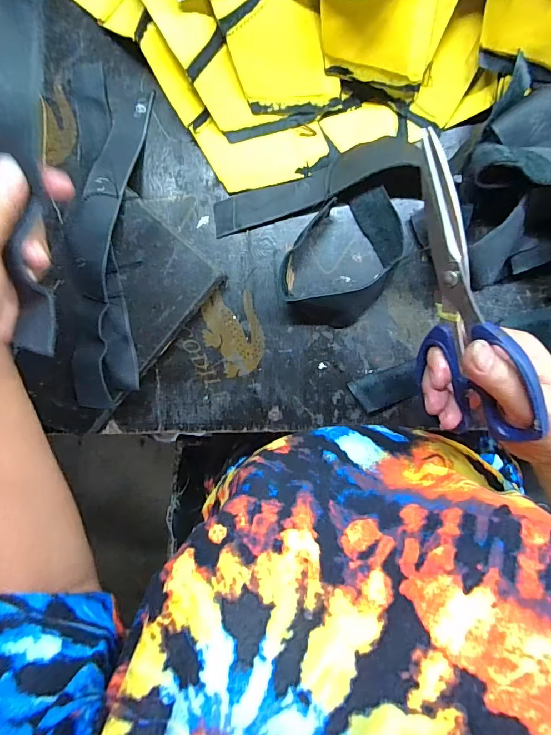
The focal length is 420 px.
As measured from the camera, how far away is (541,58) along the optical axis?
303 mm

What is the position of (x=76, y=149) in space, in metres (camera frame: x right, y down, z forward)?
(-0.184, -0.200, 0.385)

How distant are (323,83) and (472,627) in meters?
0.383

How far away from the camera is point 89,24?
37.2 cm

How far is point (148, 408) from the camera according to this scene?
39.6cm

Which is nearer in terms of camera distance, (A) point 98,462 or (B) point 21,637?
(B) point 21,637

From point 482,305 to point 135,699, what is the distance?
0.360m

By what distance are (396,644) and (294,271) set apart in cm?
28.5

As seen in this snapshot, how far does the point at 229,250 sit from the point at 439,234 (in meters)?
0.195

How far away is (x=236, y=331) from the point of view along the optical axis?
38.7cm

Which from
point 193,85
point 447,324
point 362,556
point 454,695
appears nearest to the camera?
point 454,695

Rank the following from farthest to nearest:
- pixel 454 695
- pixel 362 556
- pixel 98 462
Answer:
pixel 98 462 → pixel 362 556 → pixel 454 695

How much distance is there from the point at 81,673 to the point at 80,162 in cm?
39.8

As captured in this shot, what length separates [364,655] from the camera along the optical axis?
0.193m

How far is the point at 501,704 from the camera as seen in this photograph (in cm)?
17.1

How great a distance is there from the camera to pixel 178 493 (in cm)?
63.7

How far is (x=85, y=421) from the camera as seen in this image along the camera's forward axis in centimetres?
37.8

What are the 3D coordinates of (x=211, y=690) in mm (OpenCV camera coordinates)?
(-27, 138, 178)

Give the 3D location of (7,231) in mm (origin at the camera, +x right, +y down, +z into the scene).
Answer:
(-153, -78, 239)

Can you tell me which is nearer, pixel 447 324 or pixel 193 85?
pixel 447 324

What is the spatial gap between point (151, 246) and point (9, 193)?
13.6cm

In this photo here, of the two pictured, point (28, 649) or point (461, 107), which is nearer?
point (28, 649)

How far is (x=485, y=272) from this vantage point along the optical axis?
316mm
